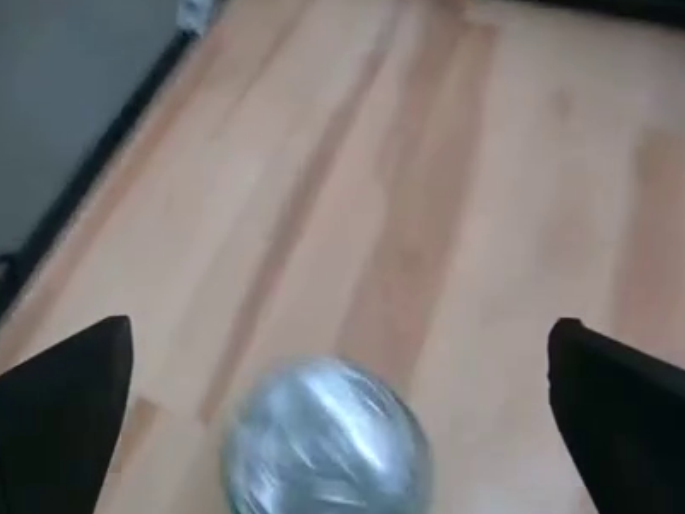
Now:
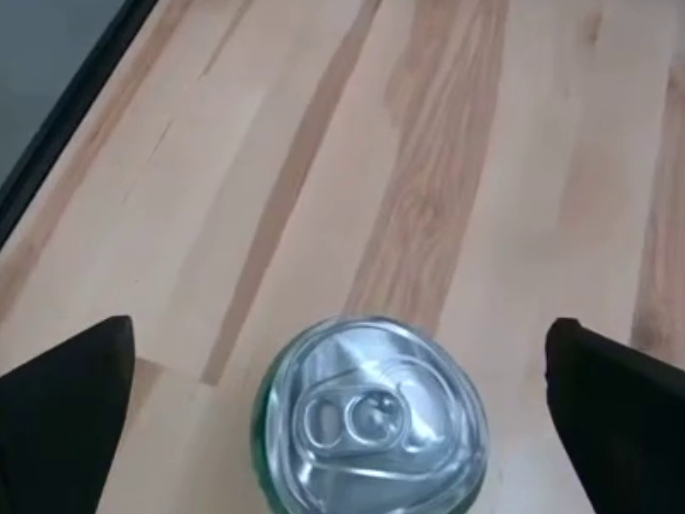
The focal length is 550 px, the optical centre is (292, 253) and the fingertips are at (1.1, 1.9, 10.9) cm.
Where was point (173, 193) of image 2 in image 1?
[178, 248]
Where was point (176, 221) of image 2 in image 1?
[180, 272]
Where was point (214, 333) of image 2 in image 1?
[208, 378]
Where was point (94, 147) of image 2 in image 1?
[110, 205]
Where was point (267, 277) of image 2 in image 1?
[260, 326]
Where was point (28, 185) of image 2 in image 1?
[50, 237]
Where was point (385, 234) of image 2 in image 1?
[369, 288]
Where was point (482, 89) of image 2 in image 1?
[462, 157]
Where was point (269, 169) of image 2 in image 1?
[265, 227]
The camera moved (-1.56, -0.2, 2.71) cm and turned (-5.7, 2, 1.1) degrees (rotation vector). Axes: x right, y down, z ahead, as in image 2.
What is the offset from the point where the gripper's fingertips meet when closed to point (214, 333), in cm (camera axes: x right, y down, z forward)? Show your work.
In image 1: (208, 378)
Lens distortion: small
With the camera's turn undone = (208, 378) rotated by (5.7, -2, -1.1) degrees = (192, 324)
Parallax in x = 192 - 214 = -22 px
Pixels from centre = 192 - 292 = -100 px
Depth = (focal length * move right - pixels from centre * move ahead) / parallax = (550 * (-1.56) - (-100) * 2.71) / (-22) = (-858 - (-271)) / (-22) = -587 / (-22) = 26.7 cm
Right of the camera = (x - centre x) * depth / focal length = (214 - 292) * 26.7 / 550 = -3.8 cm
Down from the camera = (y - centre y) * depth / focal length = (333 - 253) * 26.7 / 550 = 3.9 cm
From the fingertips = (right, down, depth) - fingertips = (-3.8, 3.9, 26.7) - (1.1, 1.9, 10.9) = (-4.9, 2.0, 15.8) cm
Between the fingers? no
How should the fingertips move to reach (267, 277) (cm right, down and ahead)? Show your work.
In image 1: (260, 326)
Lens distortion: small
With the camera's turn undone = (260, 326) rotated by (5.7, -2, -1.1) degrees = (242, 272)
Parallax in x = 242 - 267 = -25 px
Pixels from centre = 242 - 292 = -50 px
Depth = (focal length * move right - pixels from centre * move ahead) / parallax = (550 * (-1.56) - (-50) * 2.71) / (-25) = (-858 - (-135.5)) / (-25) = -722.5 / (-25) = 28.9 cm
Right of the camera = (x - centre x) * depth / focal length = (267 - 292) * 28.9 / 550 = -1.3 cm
Down from the camera = (y - centre y) * depth / focal length = (277 - 253) * 28.9 / 550 = 1.3 cm
From the fingertips = (right, down, depth) - fingertips = (-1.3, 1.3, 28.9) - (1.1, 1.9, 10.9) = (-2.4, -0.6, 18.0) cm
Between the fingers? no
